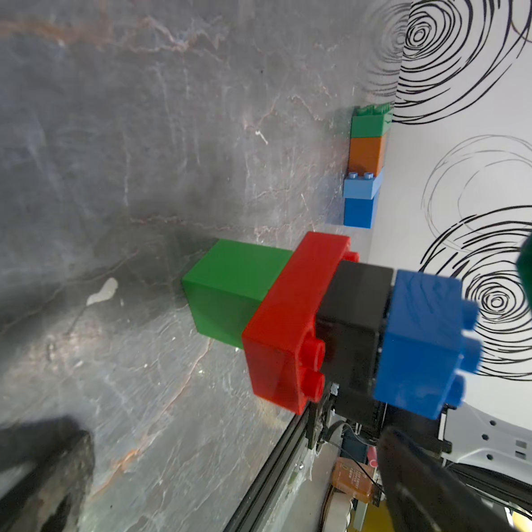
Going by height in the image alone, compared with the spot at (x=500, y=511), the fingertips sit higher.
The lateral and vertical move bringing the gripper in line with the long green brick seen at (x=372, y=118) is 144 millimetres right and 80 millimetres up.
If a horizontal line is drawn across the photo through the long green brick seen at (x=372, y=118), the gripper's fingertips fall below it.
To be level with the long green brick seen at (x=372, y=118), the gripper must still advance 282 millimetres.
